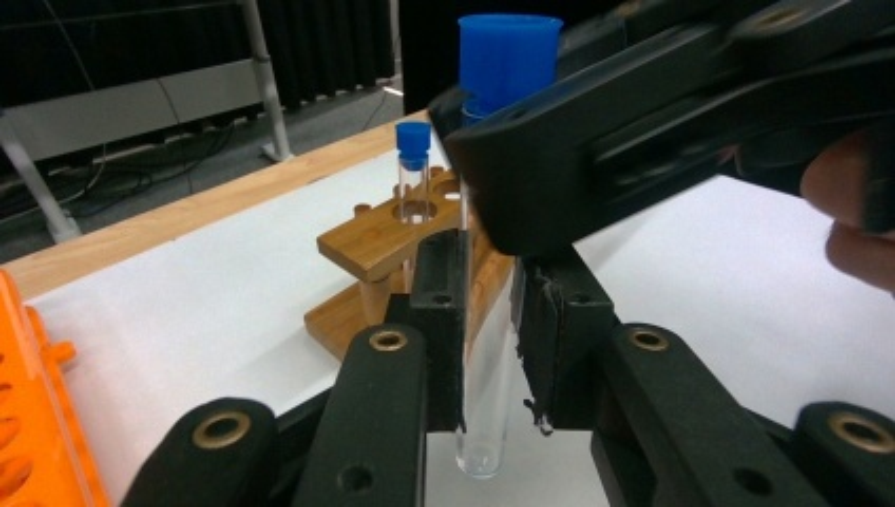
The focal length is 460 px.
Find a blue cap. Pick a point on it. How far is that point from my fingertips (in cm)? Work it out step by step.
Where the fingertips would meet: pixel (489, 280), depth ≈ 11.2 cm
Blue cap: pixel (507, 41), depth ≈ 6.2 cm
Ahead = object depth - fingertip depth = 6.2 - 11.2 = -5.0 cm
Right of the fingertips ≈ -0.2 cm
Down from the fingertips ≈ -3.6 cm
Distance = sqrt(ahead^2 + right^2 + down^2) = sqrt((-5.0)^2 + (-0.2)^2 + (-3.6)^2) = 6.2 cm
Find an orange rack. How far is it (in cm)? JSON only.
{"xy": [47, 467], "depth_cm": 16.0}
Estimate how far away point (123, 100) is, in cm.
137.4
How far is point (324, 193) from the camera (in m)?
0.410
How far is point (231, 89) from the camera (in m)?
1.581
